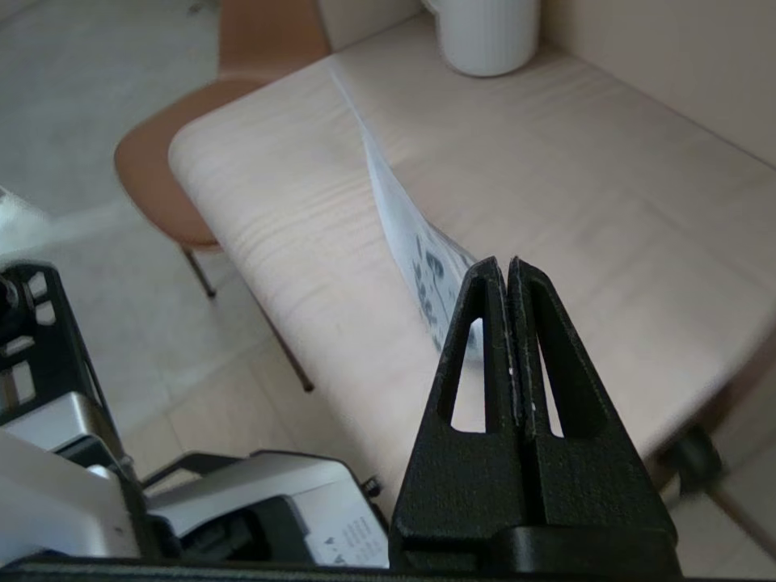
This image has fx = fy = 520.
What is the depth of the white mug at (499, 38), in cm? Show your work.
Real span: about 9.1 cm
Edge pixels: (439, 38), (537, 38)
Span in pixels = 537 - 439 = 98 px
Depth = focal length * real span / span in pixels = 520 * 9.1 / 98 = 48.3 cm
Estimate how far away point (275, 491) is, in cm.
79.9
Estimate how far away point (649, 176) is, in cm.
40.3
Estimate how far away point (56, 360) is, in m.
0.54
